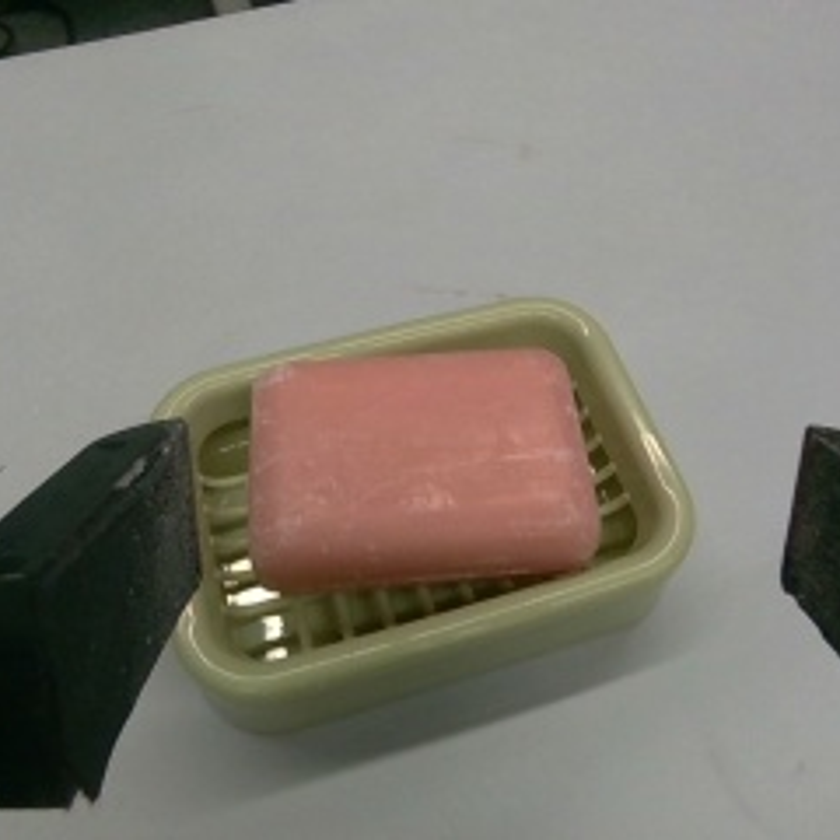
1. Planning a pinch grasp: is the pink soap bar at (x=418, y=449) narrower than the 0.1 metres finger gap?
Yep.
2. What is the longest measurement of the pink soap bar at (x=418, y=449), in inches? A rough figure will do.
3 inches.
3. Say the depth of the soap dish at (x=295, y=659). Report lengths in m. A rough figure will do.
0.16 metres.
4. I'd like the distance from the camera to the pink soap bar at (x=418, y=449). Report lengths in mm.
170 millimetres.
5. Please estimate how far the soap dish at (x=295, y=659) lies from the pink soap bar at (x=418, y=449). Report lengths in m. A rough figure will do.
0.05 metres.
